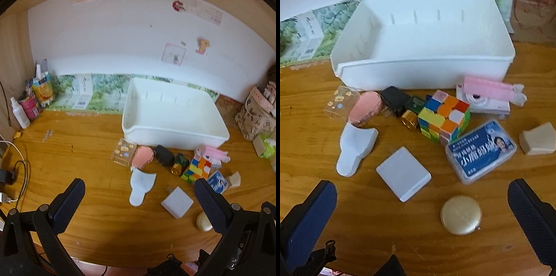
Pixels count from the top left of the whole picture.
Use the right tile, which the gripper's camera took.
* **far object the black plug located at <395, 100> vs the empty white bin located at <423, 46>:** The empty white bin.
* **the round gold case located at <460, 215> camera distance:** 246 mm.
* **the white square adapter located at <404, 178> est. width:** 54 mm.
